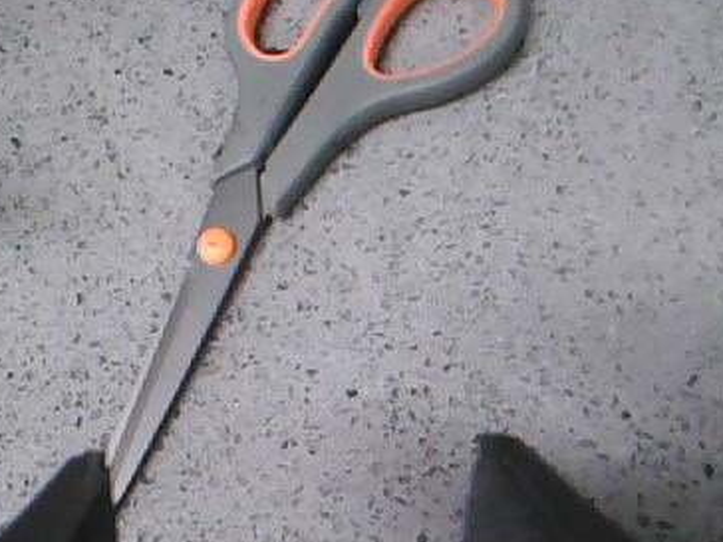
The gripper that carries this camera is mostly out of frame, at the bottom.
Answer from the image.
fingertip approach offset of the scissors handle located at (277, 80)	17.2 centimetres
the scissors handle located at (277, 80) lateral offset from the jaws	left: 0.3 centimetres
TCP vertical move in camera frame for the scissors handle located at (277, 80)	up
